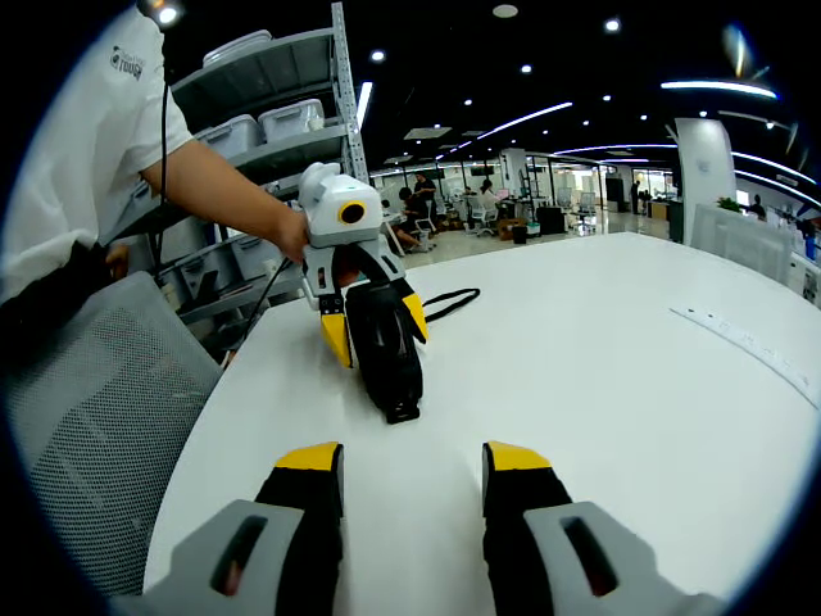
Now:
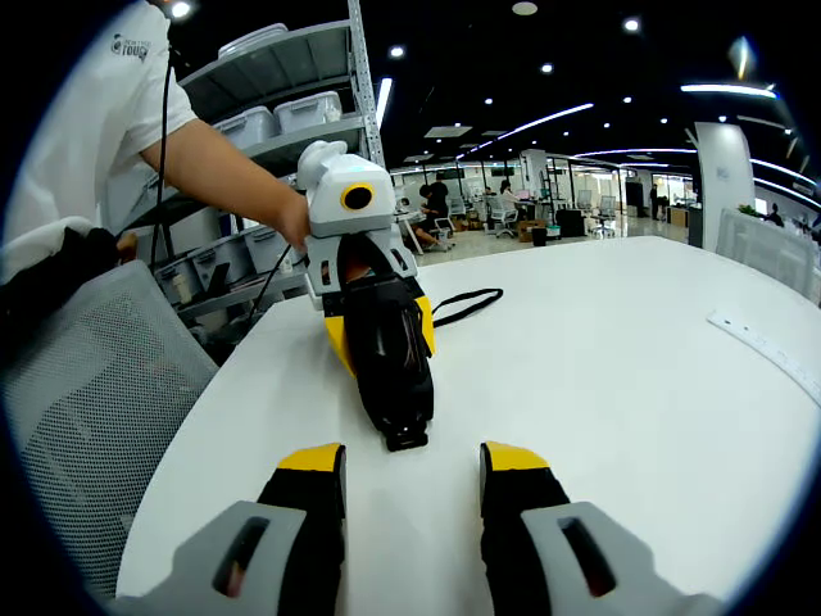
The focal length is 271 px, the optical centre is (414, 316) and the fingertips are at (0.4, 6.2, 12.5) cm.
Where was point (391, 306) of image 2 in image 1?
[389, 306]
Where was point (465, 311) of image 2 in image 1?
[445, 309]
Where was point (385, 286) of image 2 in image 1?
[383, 291]
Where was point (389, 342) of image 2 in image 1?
[385, 334]
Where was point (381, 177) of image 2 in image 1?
[372, 195]
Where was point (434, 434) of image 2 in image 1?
[426, 416]
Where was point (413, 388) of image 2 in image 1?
[403, 370]
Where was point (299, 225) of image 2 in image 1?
[297, 236]
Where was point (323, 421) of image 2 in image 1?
[323, 419]
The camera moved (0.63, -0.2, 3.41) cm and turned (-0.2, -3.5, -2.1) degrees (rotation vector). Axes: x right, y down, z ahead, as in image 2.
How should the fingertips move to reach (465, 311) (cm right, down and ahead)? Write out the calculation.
In image 1: (445, 309)
Lens distortion: small
Without the rotation = (445, 309) rotated by (0.2, 3.5, 2.1) degrees = (462, 309)
Disparity in x = 462 - 465 = -3 px, too small to triangulate
Estimated depth ≈ 29.9 cm
Right of the camera = (x - centre x) * depth / focal length = (465 - 414) * 29.9 / 271 = 5.6 cm
Down from the camera = (y - centre y) * depth / focal length = (311 - 316) * 29.9 / 271 = -0.6 cm
From the fingertips = (right, down, depth) - fingertips = (5.6, -0.6, 29.9) - (0.4, 6.2, 12.5) = (5.2, -6.8, 17.4) cm
Would the fingertips close on that exact spot? no
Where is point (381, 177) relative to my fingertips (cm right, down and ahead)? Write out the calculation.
In image 1: (372, 195)
Lens distortion: too large to triangulate
Estimated depth ≈ 19.6 cm
Right of the camera ≈ -2.7 cm
Down from the camera ≈ -11.2 cm
From the fingertips = (right, down, depth) - fingertips = (-2.7, -11.2, 19.6) - (0.4, 6.2, 12.5) = (-3.1, -17.4, 7.1) cm
Would the fingertips close on that exact spot? no
